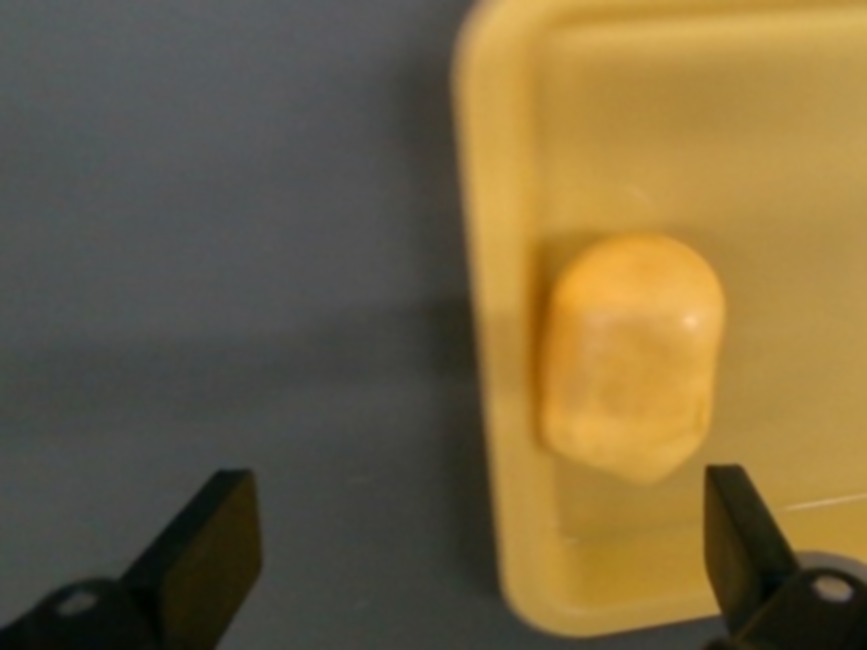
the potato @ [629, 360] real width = 6.1 cm
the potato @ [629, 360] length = 8.6 cm
